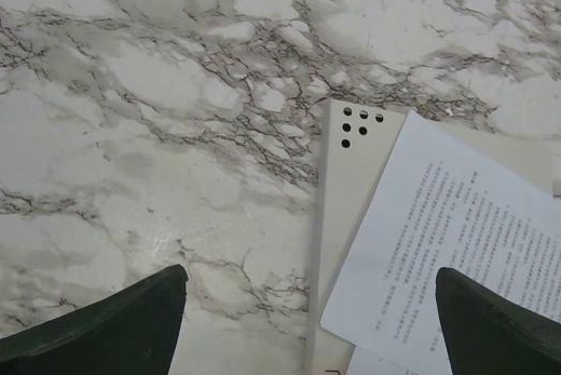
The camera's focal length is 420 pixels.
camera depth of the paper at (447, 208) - 38.0 centimetres.
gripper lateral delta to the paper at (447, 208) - Right 11.3 centimetres.
